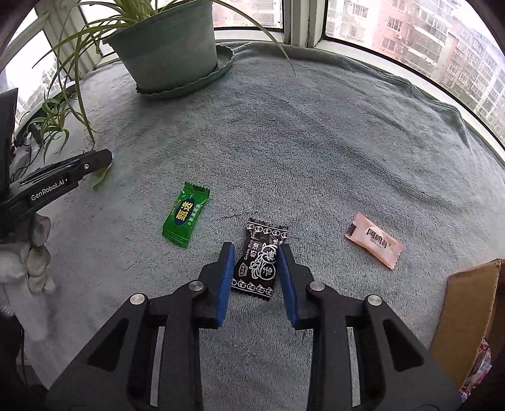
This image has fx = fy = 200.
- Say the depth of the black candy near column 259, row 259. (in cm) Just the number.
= 12.0
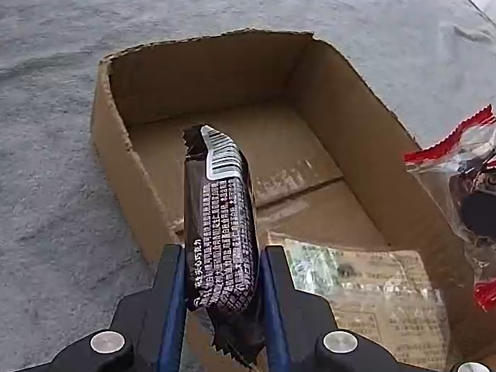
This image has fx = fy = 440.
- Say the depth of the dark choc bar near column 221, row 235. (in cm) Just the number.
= 11.4
